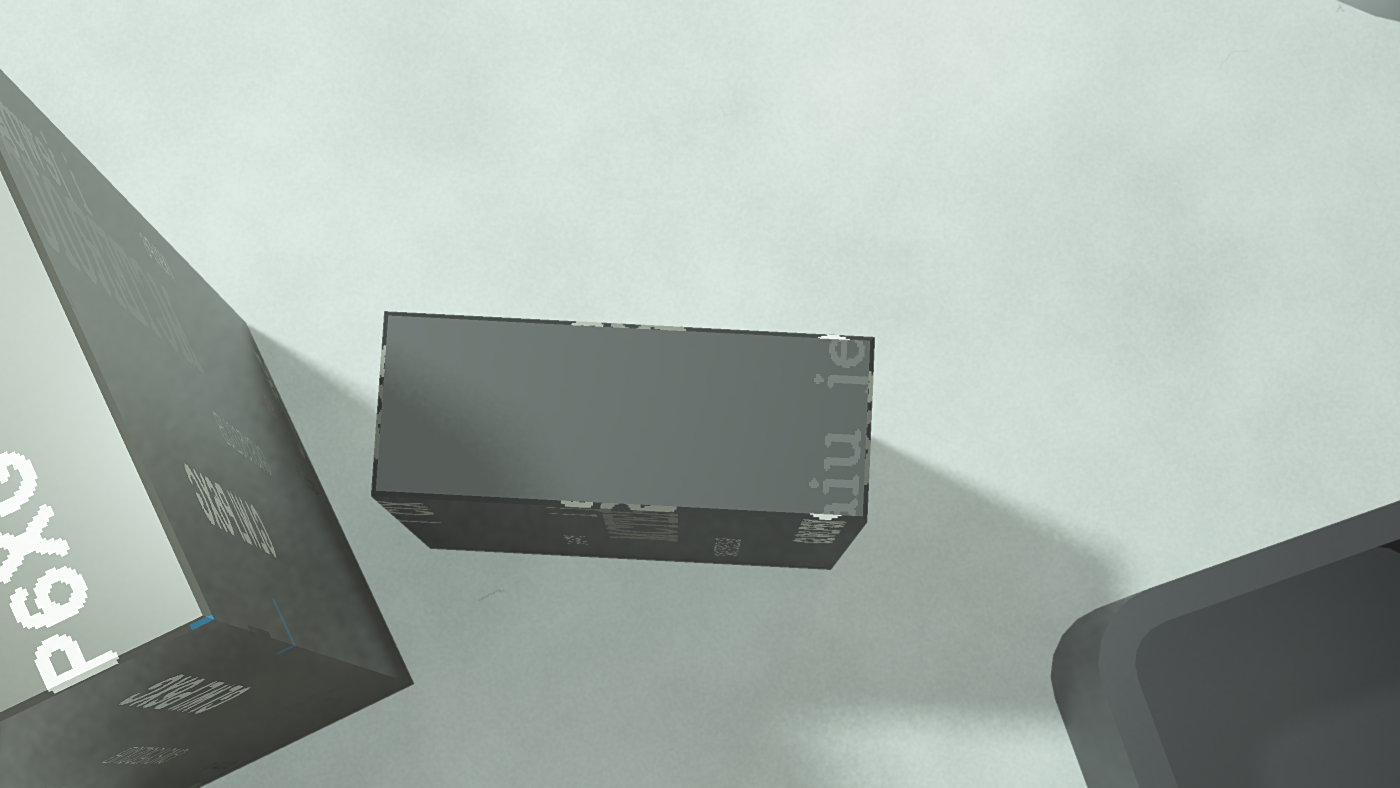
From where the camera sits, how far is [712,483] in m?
0.38

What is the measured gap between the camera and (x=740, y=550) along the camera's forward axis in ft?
1.44

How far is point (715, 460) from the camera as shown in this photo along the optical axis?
379mm

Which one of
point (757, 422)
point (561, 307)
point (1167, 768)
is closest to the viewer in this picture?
point (757, 422)

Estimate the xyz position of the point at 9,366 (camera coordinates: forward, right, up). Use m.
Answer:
(0.268, -0.073, 0.003)

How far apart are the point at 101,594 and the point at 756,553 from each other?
0.19m

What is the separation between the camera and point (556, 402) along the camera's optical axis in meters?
0.38

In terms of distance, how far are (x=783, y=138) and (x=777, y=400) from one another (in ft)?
0.37

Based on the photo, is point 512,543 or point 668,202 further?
point 668,202

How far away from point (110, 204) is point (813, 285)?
0.543 feet

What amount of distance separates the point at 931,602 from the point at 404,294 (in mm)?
115

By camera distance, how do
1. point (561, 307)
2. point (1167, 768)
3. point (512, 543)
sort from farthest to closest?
point (561, 307), point (512, 543), point (1167, 768)

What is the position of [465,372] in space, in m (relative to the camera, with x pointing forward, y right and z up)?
(0.381, -0.036, 0.003)

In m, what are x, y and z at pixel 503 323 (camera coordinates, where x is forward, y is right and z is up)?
(0.382, -0.030, 0.011)

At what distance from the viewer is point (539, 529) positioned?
0.42 m

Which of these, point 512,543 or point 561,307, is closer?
point 512,543

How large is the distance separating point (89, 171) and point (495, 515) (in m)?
0.09

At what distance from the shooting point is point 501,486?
0.38 metres

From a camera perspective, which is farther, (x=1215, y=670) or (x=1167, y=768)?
(x=1215, y=670)

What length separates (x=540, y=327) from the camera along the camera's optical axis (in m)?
0.38

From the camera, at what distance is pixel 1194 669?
46.5 cm

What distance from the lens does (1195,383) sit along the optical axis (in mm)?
476

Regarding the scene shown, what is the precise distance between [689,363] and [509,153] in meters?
0.11
